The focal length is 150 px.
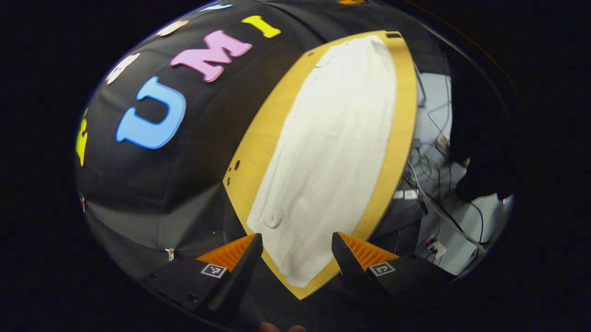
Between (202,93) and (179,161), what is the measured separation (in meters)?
0.392

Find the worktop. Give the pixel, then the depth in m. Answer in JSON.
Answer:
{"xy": [258, 139], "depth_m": 0.641}

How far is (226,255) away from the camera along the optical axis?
0.088m

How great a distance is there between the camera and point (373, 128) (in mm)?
250

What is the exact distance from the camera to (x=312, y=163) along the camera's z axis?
0.347 m

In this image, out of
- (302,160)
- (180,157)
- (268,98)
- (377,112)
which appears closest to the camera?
(377,112)

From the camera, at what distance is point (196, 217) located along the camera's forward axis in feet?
2.031

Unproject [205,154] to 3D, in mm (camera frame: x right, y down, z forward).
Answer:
(-451, -80, 650)

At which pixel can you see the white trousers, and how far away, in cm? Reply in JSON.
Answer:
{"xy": [332, 151], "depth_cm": 31.3}

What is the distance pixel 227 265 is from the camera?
73 mm

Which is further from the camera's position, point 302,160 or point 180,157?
point 180,157

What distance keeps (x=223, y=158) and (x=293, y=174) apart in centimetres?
53.3

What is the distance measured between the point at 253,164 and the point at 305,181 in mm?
324

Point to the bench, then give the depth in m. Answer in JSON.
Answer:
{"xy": [397, 129], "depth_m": 0.208}

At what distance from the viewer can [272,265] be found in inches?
12.24

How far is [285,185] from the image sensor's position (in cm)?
38.8

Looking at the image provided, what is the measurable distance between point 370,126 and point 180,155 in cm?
76.0

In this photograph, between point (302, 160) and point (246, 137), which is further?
point (246, 137)

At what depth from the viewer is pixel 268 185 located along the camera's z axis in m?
0.457

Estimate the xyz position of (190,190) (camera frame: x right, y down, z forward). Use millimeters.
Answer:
(-552, 136, 638)
